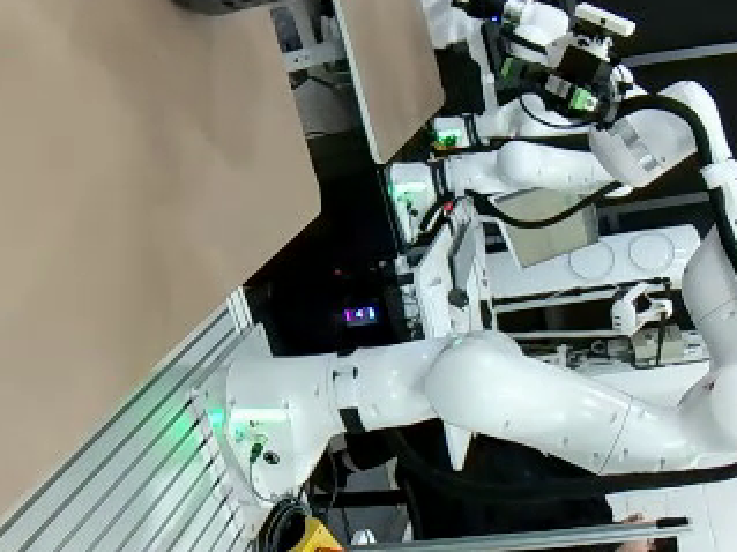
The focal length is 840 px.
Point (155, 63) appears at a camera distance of 81 cm.
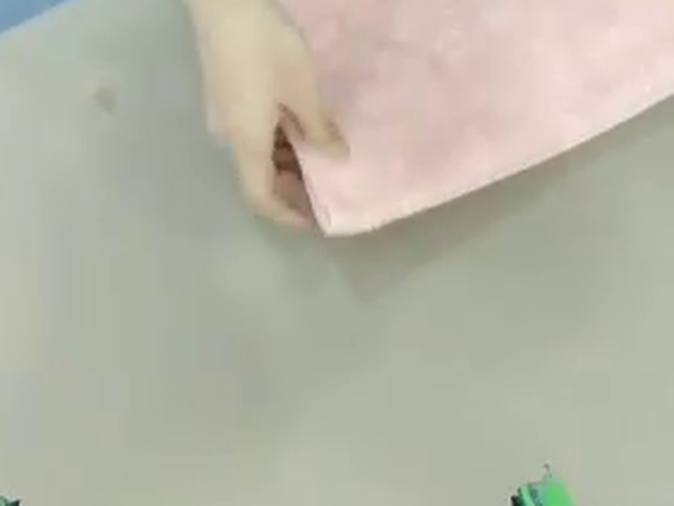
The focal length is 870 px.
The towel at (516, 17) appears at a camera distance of 64 cm.
